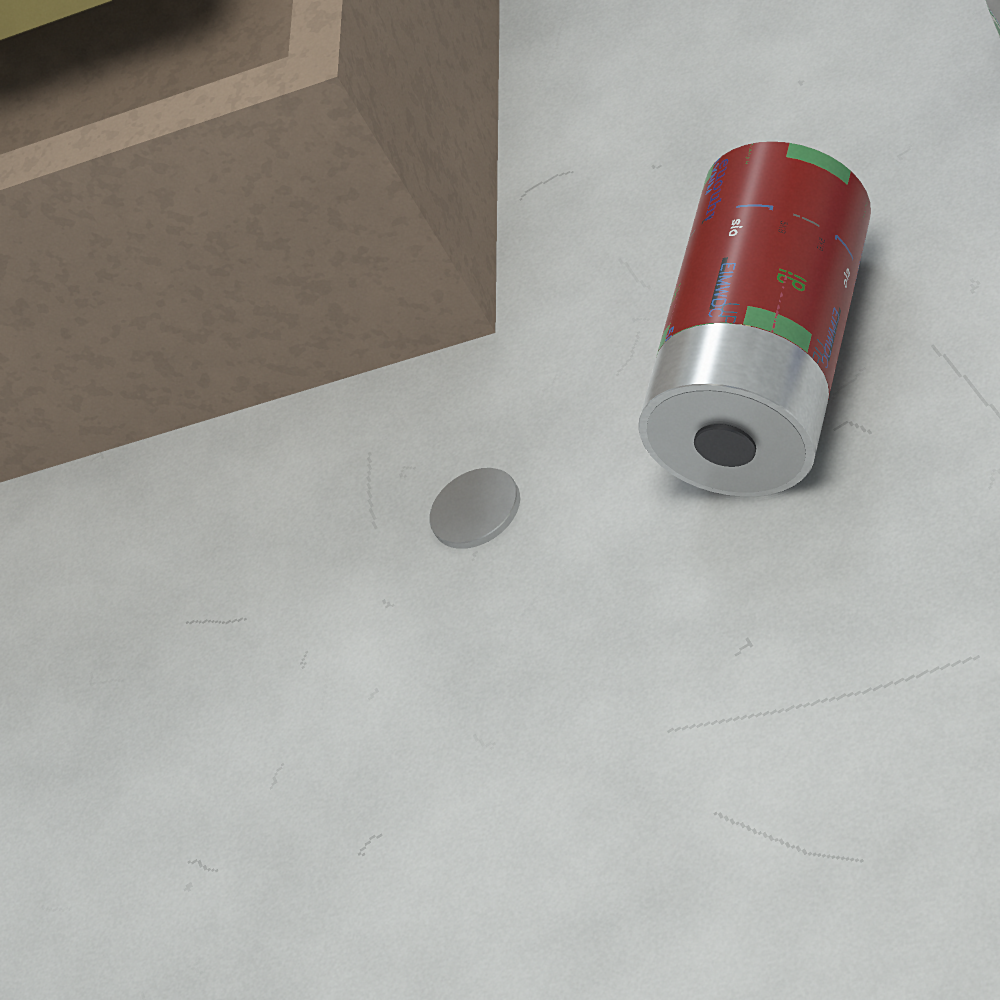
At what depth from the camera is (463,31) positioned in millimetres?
658

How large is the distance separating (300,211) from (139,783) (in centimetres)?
11.7

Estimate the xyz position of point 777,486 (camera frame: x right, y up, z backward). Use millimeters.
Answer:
(52, 3, -557)

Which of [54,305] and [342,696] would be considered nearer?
[342,696]

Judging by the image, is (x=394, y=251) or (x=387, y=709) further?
(x=394, y=251)

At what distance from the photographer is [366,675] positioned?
574mm

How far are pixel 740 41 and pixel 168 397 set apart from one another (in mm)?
145

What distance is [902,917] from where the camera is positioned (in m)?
0.49

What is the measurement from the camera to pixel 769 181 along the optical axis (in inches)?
22.27

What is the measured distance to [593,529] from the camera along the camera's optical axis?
1.882 ft

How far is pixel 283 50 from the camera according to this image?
2.329 feet

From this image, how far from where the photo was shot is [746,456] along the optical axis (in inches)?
21.64

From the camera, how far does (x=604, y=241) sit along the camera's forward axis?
62.5cm

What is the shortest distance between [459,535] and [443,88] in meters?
0.10

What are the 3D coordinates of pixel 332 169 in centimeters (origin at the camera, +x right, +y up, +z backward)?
(-3.3, 6.5, -58.7)

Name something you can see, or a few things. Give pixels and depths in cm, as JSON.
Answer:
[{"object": "battery", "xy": [756, 320], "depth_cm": 54.6}]

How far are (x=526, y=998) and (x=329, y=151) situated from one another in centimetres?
17.3

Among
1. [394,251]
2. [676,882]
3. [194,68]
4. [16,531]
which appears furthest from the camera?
[194,68]
